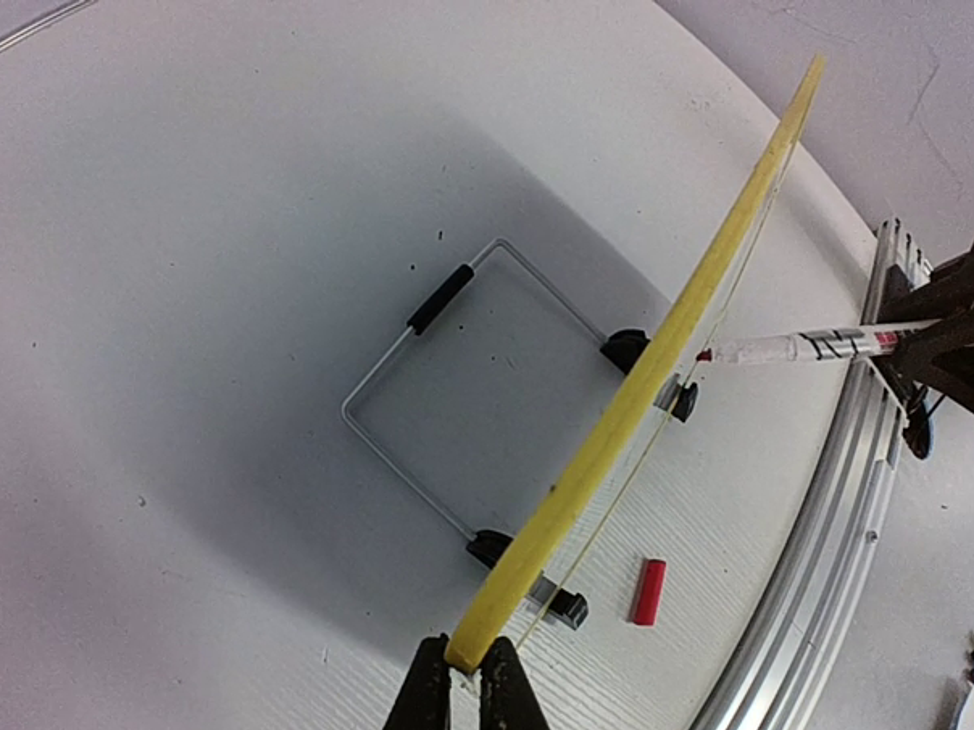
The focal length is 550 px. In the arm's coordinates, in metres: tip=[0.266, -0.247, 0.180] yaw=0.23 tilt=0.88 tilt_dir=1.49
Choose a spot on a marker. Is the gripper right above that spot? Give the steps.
Marker: pixel (866, 339)
Spot straight below the gripper: (349, 610)
Error right in the picture ≈ 0.134 m
Error up in the picture ≈ 0.081 m
Picture right, in the arm's axes = (cos(yaw), sin(yaw)) = (cos(0.23), sin(0.23)) = (0.974, 0.228)
Picture up, in the arm's axes = (-sin(yaw), cos(yaw)) = (-0.228, 0.974)
Move = error right · picture right + error up · picture up = 0.134 · (0.974, 0.228) + 0.081 · (-0.228, 0.974) = (0.112, 0.109) m
Target = tip + move = (0.266, -0.247) + (0.112, 0.109) = (0.378, -0.138) m
Distance to move = √(0.112² + 0.109²) = 0.156 m
Lined up (within 0.02 m)? 0.156 ≥ 0.02, so no
